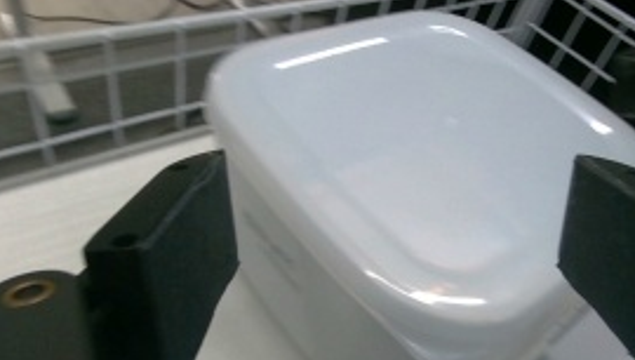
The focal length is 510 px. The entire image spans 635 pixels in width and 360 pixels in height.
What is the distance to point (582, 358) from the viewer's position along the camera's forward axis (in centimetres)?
40.4

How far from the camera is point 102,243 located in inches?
3.05

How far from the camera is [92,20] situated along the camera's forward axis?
1.784m

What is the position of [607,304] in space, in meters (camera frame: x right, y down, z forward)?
(0.054, 0.023, 0.089)

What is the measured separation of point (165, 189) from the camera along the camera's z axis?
9.5 centimetres

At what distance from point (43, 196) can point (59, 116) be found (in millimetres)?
1118

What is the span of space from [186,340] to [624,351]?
0.452 meters

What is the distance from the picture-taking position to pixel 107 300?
7.8 cm

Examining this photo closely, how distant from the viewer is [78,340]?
0.208 feet

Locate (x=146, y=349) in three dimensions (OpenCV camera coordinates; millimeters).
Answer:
(-26, 26, 81)

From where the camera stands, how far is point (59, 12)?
178.6 centimetres

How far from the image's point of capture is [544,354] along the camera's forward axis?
1.315ft

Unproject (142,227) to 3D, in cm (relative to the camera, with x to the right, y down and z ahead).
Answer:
(-2.7, 0.7, 8.2)

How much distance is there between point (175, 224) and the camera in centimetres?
8.6
